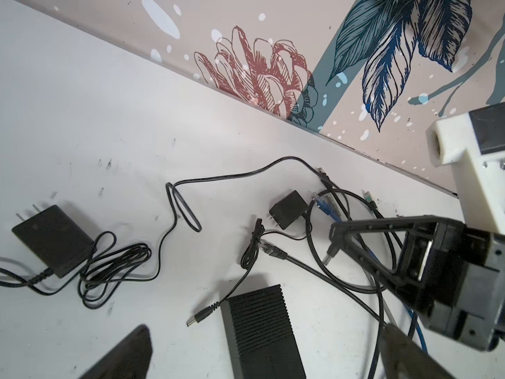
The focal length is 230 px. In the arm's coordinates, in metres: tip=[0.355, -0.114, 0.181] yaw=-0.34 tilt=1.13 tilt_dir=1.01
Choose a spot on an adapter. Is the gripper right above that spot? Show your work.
Adapter: pixel (49, 233)
Spot straight below the gripper: (183, 360)
Gap right in the picture ≈ -0.133 m
Gap up in the picture ≈ 0.082 m
Picture right, in the arm's axes = (cos(yaw), sin(yaw)) = (cos(-0.34), sin(-0.34)) = (0.943, -0.333)
Picture up, in the arm's axes = (-sin(yaw), cos(yaw)) = (0.333, 0.943)
Move = gap right * picture right + gap up * picture up = -0.133 * (0.943, -0.333) + 0.082 * (0.333, 0.943) = (-0.098, 0.122) m
New position = tip + move = (0.355, -0.114) + (-0.098, 0.122) = (0.257, 0.008) m
Length of the move = sqrt((-0.098)^2 + 0.122^2) = 0.156 m
Lined up (within 0.02 m)? 0.156 >= 0.02, so no
